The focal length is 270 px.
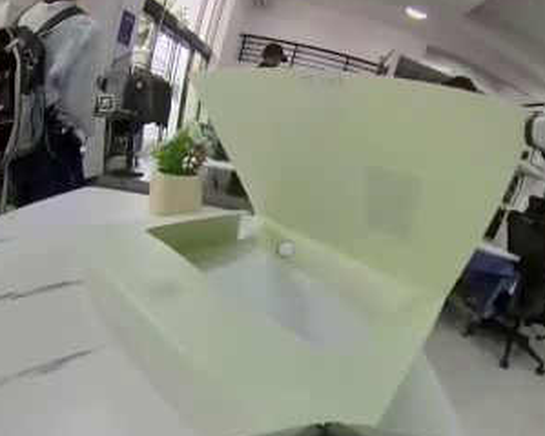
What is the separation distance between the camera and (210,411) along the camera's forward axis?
0.12 metres

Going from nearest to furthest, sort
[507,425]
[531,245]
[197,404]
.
[197,404], [507,425], [531,245]

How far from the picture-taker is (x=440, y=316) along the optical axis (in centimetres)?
181.0

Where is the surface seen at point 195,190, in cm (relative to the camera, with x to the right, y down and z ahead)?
(-15.5, -5.8, 57.1)

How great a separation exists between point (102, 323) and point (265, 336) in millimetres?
167

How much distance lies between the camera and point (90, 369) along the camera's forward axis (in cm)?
16.7

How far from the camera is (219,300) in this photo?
179 millimetres

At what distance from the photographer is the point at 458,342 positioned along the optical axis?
150.2 centimetres

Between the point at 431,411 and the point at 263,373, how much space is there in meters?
0.16

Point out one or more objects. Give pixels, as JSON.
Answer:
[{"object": "raised cover", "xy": [367, 205]}]

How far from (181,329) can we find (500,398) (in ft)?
5.95

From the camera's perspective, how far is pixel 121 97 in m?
3.71

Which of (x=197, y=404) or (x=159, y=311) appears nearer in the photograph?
(x=197, y=404)

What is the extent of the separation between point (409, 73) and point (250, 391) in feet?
8.97

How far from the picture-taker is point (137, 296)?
17.4cm

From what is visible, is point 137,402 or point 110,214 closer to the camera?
point 137,402

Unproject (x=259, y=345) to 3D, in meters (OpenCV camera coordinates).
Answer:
(-0.009, 0.070, 0.141)

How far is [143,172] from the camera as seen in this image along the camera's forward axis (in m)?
3.65
